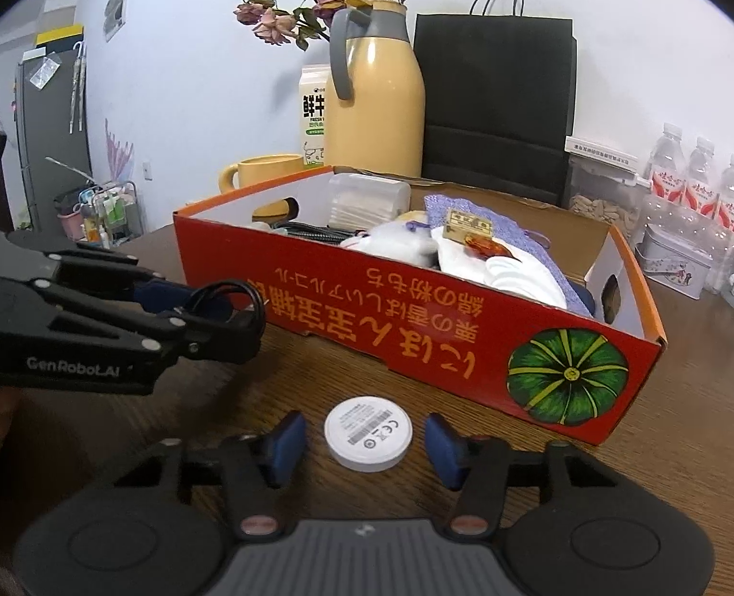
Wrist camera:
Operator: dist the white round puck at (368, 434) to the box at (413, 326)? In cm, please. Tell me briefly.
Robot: My estimate is 5.7 centimetres.
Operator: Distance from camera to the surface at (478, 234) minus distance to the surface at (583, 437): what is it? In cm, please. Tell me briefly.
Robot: My estimate is 6.4 centimetres.
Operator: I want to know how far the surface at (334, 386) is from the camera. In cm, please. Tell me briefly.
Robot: That's 19.0 centimetres.
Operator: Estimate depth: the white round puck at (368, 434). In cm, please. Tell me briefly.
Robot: Approximately 15.0 centimetres.
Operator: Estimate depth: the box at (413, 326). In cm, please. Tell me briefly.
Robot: Around 17.6 centimetres.
